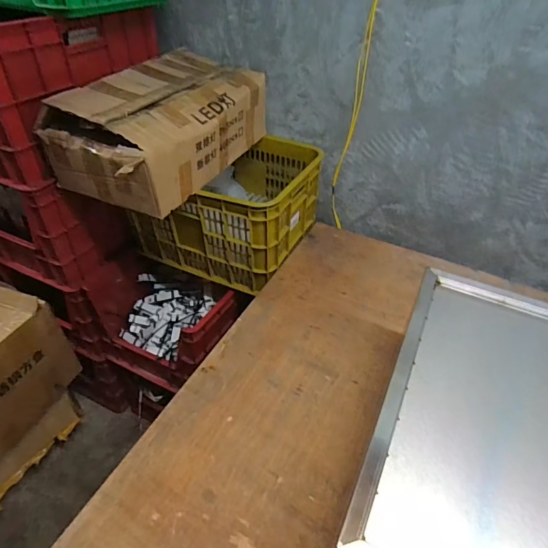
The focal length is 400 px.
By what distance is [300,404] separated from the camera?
0.799 metres

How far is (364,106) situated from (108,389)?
1328 mm

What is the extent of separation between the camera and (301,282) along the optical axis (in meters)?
1.088

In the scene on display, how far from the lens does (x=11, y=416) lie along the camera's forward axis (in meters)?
1.182

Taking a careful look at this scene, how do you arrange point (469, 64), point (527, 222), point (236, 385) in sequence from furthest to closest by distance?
point (527, 222), point (469, 64), point (236, 385)

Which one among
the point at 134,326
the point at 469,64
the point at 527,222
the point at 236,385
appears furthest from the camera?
the point at 134,326

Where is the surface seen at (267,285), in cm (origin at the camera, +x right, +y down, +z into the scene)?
(-1.8, 3.2, 107.1)

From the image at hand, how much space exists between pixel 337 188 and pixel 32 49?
0.855 m

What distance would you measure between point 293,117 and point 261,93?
0.118 meters

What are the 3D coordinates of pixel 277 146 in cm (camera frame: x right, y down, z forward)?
(1.2, -39.7, 123.8)

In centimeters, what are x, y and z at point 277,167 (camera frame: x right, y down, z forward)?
(1.2, -35.3, 131.8)

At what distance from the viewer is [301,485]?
2.230 feet

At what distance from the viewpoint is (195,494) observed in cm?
66.4

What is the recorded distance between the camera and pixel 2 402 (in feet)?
3.715

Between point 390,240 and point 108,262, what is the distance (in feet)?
3.001

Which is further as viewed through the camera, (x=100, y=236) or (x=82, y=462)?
(x=82, y=462)

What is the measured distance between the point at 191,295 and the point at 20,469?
0.786 m

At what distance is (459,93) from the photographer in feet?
3.185

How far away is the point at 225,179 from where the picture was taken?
1.346m

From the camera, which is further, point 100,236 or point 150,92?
point 100,236

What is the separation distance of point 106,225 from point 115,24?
1.834 ft

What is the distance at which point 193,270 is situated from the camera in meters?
1.246
